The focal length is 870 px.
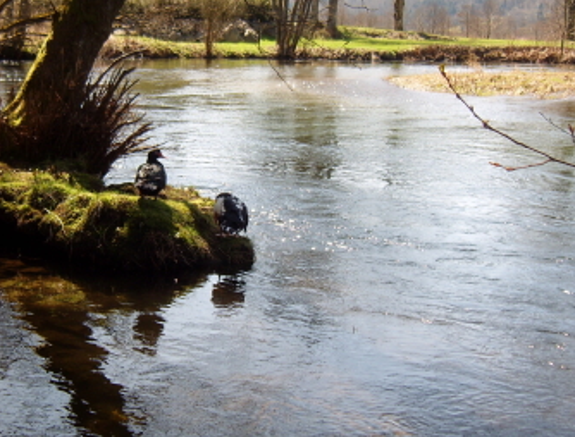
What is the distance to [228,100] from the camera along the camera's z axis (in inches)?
758

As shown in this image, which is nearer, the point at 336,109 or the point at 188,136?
the point at 188,136

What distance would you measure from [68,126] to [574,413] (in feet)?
18.3

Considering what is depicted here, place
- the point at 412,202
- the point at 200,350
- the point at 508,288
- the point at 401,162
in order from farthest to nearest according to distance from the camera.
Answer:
1. the point at 401,162
2. the point at 412,202
3. the point at 508,288
4. the point at 200,350

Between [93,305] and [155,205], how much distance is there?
156cm

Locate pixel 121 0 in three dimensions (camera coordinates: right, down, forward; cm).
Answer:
(-171, -224, 883)

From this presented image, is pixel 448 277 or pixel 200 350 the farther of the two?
pixel 448 277

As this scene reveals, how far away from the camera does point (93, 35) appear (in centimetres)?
873

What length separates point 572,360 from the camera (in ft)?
18.8

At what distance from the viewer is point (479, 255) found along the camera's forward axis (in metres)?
8.06

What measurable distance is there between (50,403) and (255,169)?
7.16 meters

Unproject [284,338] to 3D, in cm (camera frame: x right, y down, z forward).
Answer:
(-2, 81, 597)

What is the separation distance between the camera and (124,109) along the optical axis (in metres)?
8.83

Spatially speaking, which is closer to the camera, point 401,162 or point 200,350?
point 200,350

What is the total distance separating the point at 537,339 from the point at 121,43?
82.1ft

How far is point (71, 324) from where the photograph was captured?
598 cm

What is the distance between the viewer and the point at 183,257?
24.6ft

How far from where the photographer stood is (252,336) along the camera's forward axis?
19.6ft

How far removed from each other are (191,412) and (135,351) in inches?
38.2

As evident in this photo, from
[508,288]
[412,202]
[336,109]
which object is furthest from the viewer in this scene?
[336,109]

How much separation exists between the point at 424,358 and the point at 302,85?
60.7ft

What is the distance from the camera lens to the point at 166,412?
4.72 metres

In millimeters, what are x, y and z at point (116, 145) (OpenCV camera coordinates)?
(-1779, -761, 8940)
